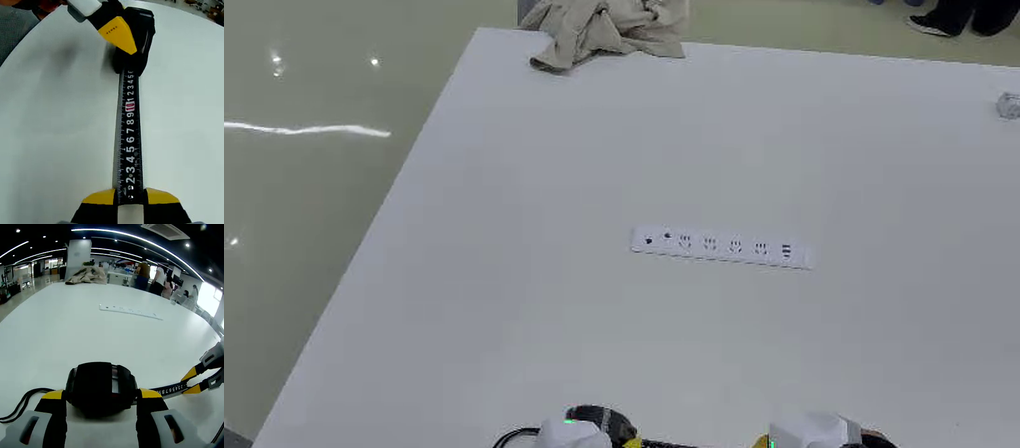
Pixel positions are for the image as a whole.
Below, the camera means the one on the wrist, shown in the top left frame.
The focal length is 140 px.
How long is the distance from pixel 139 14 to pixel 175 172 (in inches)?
7.48

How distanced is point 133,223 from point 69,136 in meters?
0.11

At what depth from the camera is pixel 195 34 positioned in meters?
0.31

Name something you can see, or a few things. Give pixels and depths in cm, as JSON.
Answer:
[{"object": "black blade", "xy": [129, 137], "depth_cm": 13.9}]

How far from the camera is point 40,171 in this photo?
12.9 centimetres

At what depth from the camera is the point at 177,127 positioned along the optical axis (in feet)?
0.52

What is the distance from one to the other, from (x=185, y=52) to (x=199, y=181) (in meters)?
0.24

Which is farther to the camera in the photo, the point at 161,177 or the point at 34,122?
the point at 34,122

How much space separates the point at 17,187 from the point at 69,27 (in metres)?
0.33

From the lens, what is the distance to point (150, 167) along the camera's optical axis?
134 mm

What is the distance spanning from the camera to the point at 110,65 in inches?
8.32

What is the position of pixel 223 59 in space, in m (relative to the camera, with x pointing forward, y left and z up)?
(0.261, -0.271, 0.141)

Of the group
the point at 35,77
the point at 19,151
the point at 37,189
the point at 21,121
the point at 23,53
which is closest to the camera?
the point at 37,189

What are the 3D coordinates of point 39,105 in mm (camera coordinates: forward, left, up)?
(172, 95, 10)

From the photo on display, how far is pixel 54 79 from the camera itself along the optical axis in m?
0.20

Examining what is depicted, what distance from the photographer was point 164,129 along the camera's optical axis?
157mm

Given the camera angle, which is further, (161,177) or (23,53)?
(23,53)

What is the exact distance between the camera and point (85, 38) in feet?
0.84
